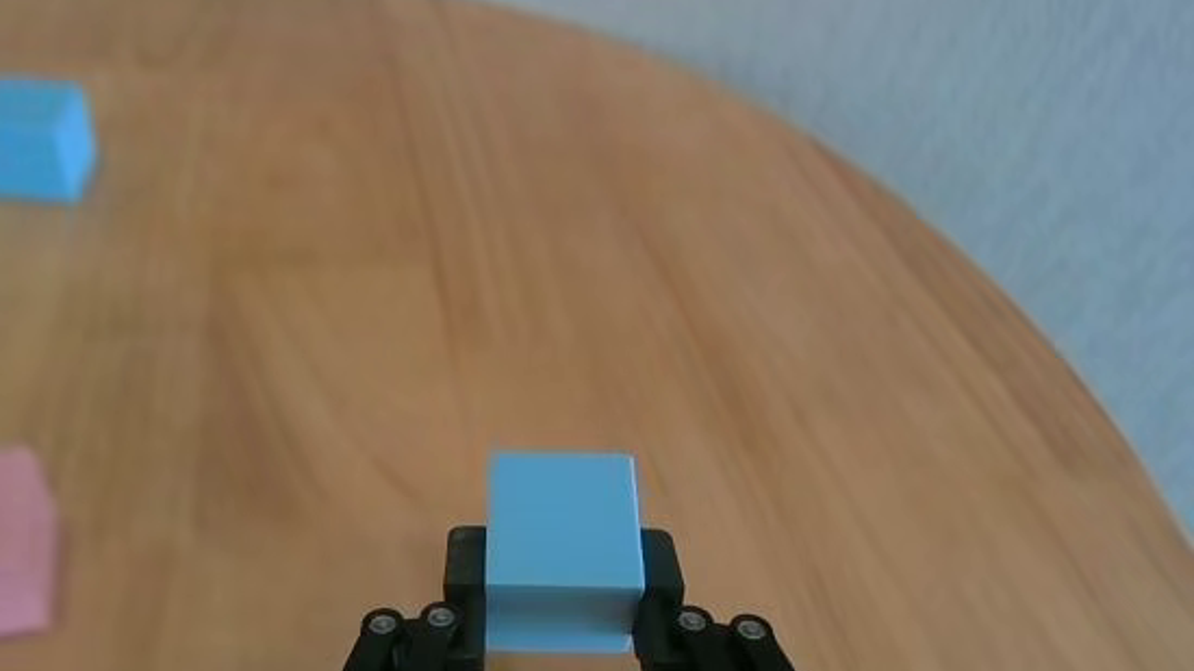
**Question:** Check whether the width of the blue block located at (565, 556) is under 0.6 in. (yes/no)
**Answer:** no

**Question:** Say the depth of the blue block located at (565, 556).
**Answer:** 6 in

